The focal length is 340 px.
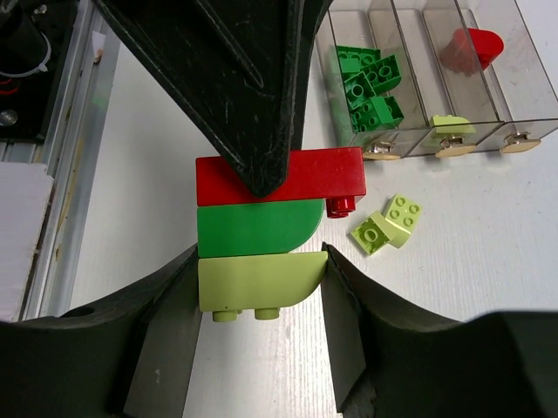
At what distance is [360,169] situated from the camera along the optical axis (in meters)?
0.129

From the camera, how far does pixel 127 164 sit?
14.51 inches

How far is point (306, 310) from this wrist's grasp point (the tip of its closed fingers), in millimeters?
207

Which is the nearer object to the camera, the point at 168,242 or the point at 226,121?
the point at 226,121

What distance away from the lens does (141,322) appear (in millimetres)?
77

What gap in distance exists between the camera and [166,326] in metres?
0.095

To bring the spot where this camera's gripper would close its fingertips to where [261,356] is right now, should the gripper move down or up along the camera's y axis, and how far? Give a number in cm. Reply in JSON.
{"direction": "down", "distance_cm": 11.8}

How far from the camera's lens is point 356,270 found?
0.112 m

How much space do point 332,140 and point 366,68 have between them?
9.6 cm

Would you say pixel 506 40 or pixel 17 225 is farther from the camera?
pixel 506 40

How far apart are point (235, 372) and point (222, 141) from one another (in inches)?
10.54

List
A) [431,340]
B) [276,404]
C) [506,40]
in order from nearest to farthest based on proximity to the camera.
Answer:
[431,340] → [276,404] → [506,40]

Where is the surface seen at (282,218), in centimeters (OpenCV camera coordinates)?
(0.1, 0.1, 12.6)

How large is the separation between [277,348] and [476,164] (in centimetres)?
31.3

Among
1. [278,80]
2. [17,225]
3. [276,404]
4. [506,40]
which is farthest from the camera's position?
[506,40]

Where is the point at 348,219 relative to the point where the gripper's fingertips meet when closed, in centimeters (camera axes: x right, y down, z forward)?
(8.1, -1.0, 22.1)

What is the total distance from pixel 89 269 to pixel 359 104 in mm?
329

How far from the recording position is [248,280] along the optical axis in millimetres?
123

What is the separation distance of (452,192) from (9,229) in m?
0.472

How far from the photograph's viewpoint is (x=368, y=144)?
0.352 meters

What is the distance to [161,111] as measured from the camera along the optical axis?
391mm

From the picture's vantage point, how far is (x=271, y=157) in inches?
4.48

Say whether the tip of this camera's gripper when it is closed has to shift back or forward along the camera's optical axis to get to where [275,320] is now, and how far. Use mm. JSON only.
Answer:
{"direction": "forward", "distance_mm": 183}

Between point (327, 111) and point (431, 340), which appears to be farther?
point (327, 111)

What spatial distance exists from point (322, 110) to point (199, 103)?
32.3 centimetres

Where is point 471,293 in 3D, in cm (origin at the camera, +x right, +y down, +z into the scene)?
(20.2, 8.4, 35.7)

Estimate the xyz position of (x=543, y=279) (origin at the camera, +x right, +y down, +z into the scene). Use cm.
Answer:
(28.8, 7.2, 36.8)
